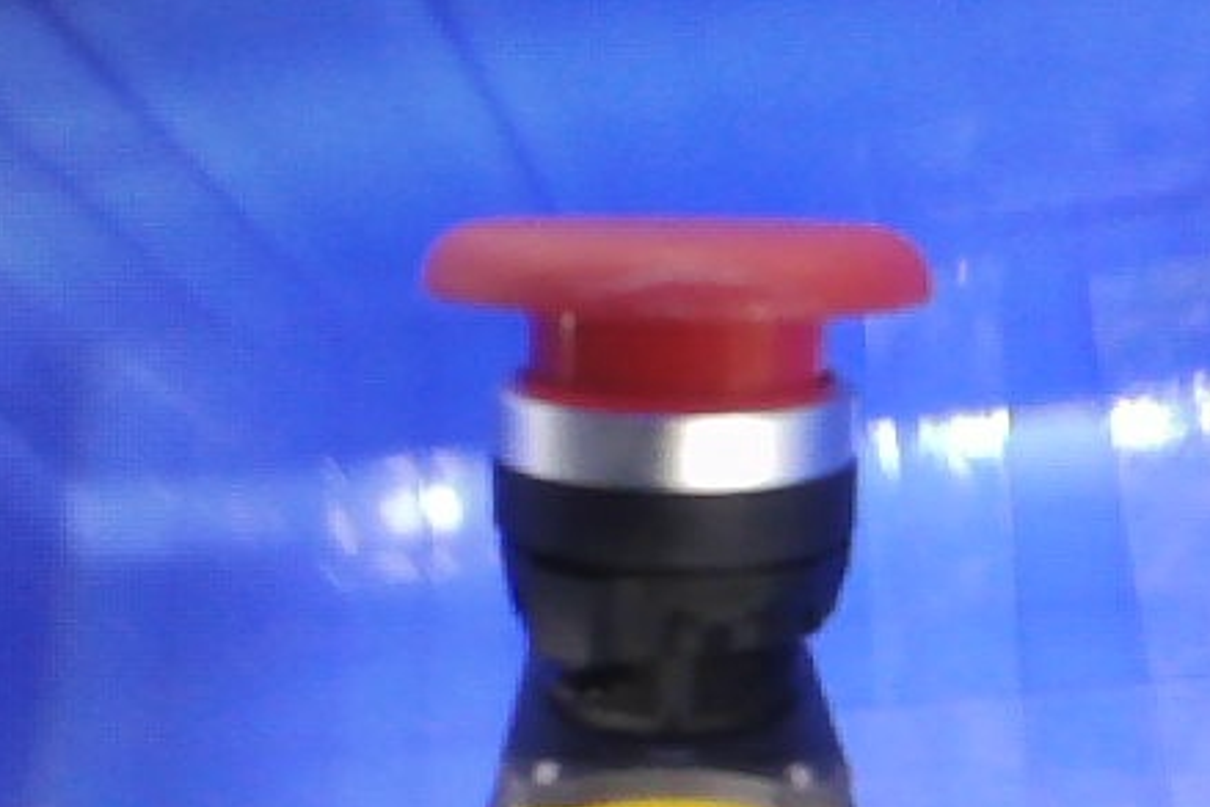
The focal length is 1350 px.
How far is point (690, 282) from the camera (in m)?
0.088
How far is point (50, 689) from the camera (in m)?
0.319
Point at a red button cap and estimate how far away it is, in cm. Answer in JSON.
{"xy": [679, 315], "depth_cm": 8.9}
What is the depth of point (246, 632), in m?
0.320
